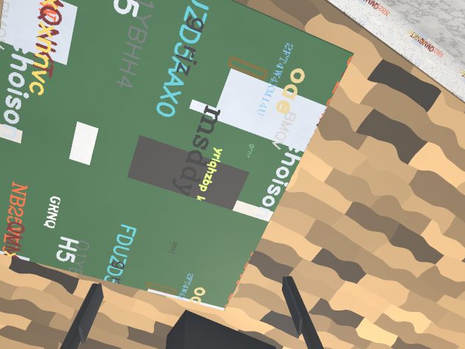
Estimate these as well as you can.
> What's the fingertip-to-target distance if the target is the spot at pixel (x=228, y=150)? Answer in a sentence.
I estimate 3.9 inches.
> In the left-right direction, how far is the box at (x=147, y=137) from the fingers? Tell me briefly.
Approximately 1.3 inches left.
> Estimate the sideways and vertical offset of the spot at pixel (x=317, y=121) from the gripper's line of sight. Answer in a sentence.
I'd say 3.4 inches right and 2.7 inches up.
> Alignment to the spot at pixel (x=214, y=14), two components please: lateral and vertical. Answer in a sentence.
Move 0.5 inches right and 5.3 inches up to align with the spot at pixel (x=214, y=14).
